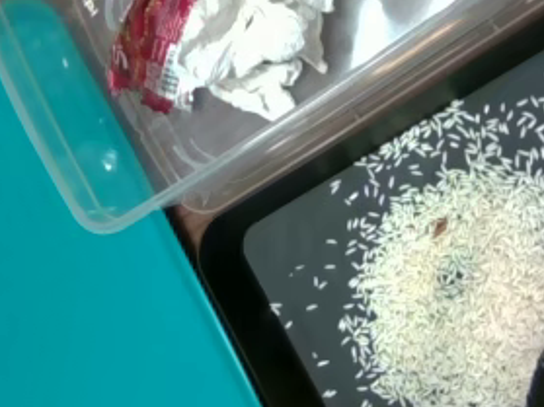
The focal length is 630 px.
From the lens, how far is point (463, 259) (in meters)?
0.34

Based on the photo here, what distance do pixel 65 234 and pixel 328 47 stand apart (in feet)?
0.71

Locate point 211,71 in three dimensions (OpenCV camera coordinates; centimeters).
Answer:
(-3.2, -7.1, 33.1)

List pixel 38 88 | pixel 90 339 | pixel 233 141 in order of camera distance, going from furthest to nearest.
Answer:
pixel 90 339, pixel 233 141, pixel 38 88

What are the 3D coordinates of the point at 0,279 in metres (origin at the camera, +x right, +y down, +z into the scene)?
(-0.194, 0.054, 0.445)

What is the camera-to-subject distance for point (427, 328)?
13.69 inches

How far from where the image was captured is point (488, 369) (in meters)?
0.34

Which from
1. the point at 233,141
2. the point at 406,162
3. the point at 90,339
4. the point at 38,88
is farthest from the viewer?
the point at 90,339

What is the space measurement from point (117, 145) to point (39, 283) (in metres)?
0.12

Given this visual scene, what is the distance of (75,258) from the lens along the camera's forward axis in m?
0.42

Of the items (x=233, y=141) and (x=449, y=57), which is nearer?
(x=449, y=57)

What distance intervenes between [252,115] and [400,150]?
87 millimetres

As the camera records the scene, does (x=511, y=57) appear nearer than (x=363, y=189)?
Yes

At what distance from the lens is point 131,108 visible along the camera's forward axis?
39.4 cm

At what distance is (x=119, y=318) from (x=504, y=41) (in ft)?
0.93

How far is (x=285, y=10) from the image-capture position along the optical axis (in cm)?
31.9

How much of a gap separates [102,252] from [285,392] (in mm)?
148

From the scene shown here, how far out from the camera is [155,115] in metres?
0.39

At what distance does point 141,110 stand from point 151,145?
23 millimetres

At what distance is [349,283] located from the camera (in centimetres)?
36.1

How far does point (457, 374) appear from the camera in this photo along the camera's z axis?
0.34 metres

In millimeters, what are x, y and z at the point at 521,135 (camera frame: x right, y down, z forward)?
(125, -35, 328)

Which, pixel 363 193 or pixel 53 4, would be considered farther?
pixel 53 4
